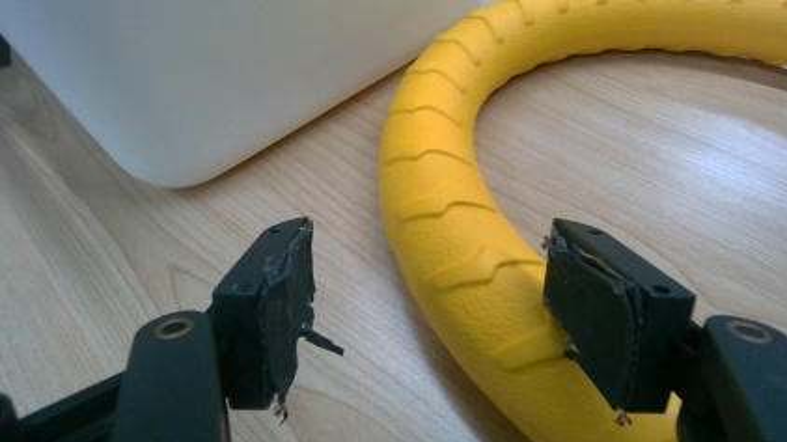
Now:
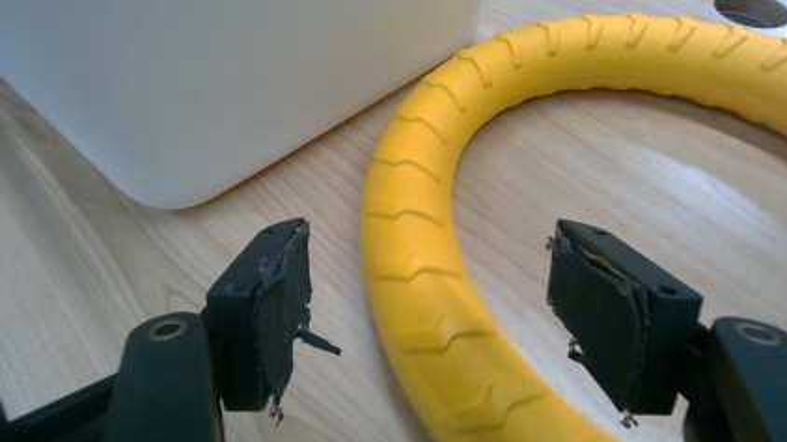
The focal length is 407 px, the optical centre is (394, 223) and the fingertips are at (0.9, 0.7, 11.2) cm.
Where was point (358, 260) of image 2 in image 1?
[378, 226]
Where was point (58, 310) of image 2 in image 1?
[54, 296]
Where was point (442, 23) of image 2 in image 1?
out of view
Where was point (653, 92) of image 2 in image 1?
[668, 49]
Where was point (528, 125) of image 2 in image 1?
[543, 89]
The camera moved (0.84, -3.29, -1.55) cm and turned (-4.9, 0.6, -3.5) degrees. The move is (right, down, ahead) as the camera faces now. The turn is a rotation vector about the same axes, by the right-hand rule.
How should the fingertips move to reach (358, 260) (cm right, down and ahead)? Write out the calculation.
Match in image 1: (378, 226)
Lens distortion: small
Corrected for the turn = (378, 226) rotated by (4.9, -0.6, 3.5) degrees = (375, 190)
Disparity in y = 190 - 260 = -70 px
Pixels from centre = 190 - 223 = -33 px
Depth = (focal length * move down - pixels from centre * move ahead) / disparity = (407 * (-3.29) - (-33) * (-1.55)) / (-70) = (-1339.03 - 51.15) / (-70) = -1390.18 / (-70) = 19.9 cm
Right of the camera = (x - centre x) * depth / focal length = (358 - 394) * 19.9 / 407 = -1.8 cm
Down from the camera = (y - centre y) * depth / focal length = (260 - 223) * 19.9 / 407 = 1.8 cm
From the fingertips = (right, down, depth) - fingertips = (-1.8, 1.8, 19.9) - (0.9, 0.7, 11.2) = (-2.7, 1.1, 8.7) cm
Between the fingers? no
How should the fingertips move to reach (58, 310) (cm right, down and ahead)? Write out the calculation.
Match in image 1: (54, 296)
Lens distortion: small
Corrected for the turn = (54, 296) rotated by (4.9, -0.6, 3.5) degrees = (47, 240)
Disparity in y = 240 - 310 = -70 px
Pixels from centre = 240 - 223 = 17 px
Depth = (focal length * move down - pixels from centre * move ahead) / disparity = (407 * (-3.29) - 17 * (-1.55)) / (-70) = (-1339.03 - (-26.35)) / (-70) = -1312.68 / (-70) = 18.8 cm
Right of the camera ~ -15.7 cm
Down from the camera ~ 4.1 cm
From the fingertips = (right, down, depth) - fingertips = (-15.7, 4.1, 18.8) - (0.9, 0.7, 11.2) = (-16.6, 3.4, 7.6) cm
Between the fingers? no
